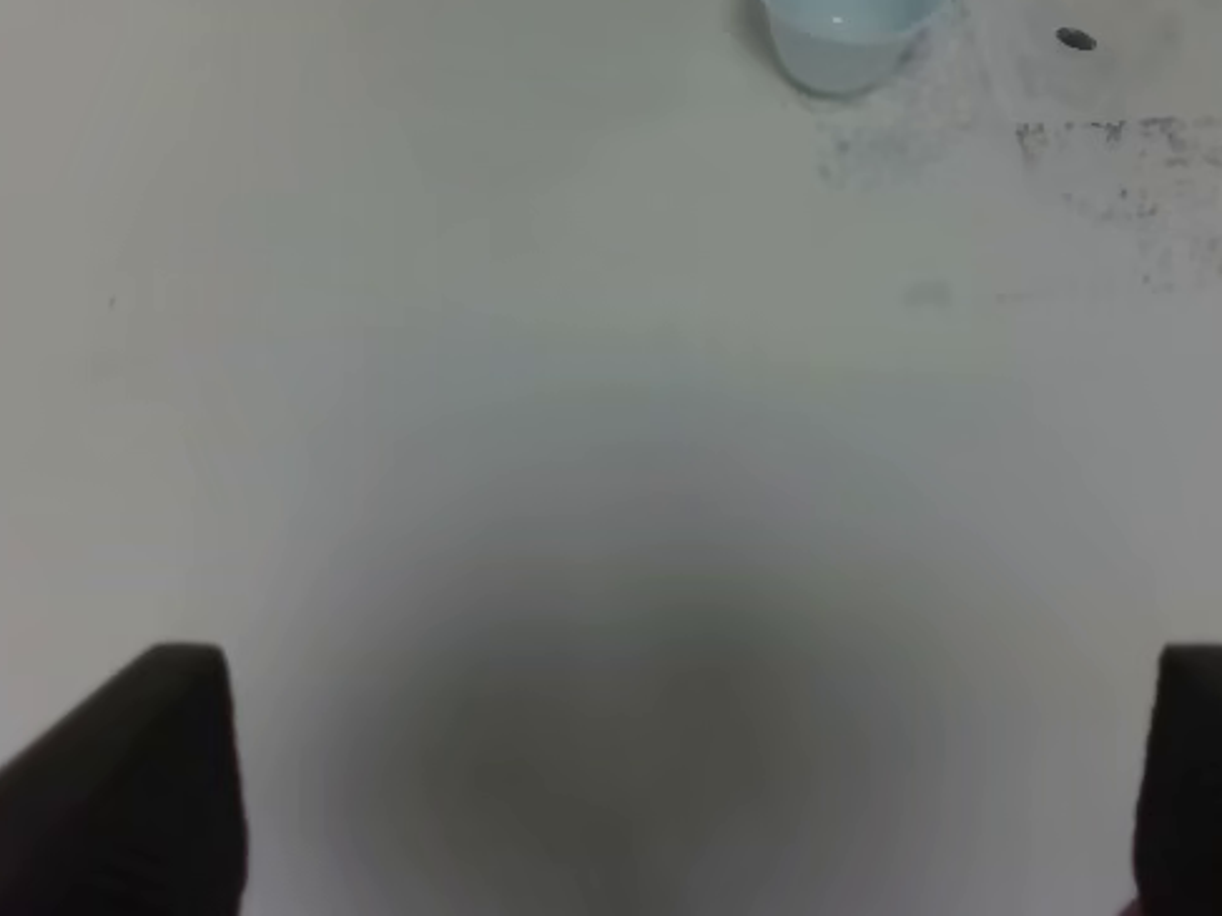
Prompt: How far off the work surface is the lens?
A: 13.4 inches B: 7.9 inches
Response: A: 13.4 inches

